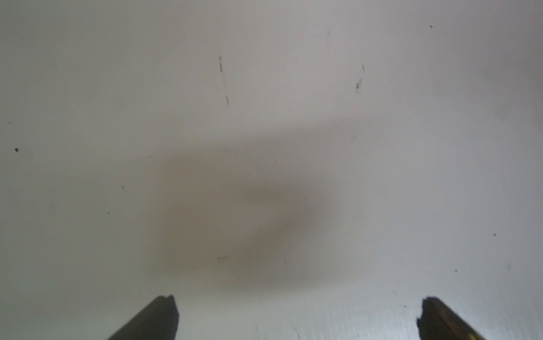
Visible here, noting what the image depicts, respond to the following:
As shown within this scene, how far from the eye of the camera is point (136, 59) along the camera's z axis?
0.609ft

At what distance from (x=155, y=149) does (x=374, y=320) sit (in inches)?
6.71

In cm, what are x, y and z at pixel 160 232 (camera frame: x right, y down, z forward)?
(-6.8, 3.6, 16.6)

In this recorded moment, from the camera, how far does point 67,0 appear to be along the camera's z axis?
0.196m

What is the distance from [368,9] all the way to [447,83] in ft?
0.249

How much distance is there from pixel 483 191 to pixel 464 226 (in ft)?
0.088

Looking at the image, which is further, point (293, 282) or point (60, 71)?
point (60, 71)

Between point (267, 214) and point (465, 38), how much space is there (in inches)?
7.31

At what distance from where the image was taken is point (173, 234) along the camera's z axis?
16.5cm

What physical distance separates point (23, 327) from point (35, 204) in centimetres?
6.7

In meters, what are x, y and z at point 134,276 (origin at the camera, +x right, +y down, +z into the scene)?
(-0.081, 0.060, 0.164)

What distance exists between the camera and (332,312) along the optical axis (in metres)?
0.151

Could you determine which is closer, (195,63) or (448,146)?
(448,146)

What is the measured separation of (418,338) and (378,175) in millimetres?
95

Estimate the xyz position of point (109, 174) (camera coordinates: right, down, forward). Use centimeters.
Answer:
(-10.2, 0.2, 17.4)

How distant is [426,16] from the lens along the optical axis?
0.574ft

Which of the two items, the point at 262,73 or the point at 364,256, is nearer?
the point at 364,256

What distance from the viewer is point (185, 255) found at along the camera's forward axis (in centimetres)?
16.3

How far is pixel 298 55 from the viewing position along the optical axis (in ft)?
0.582

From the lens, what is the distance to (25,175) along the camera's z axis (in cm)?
17.8

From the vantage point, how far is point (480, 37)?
17.0 cm
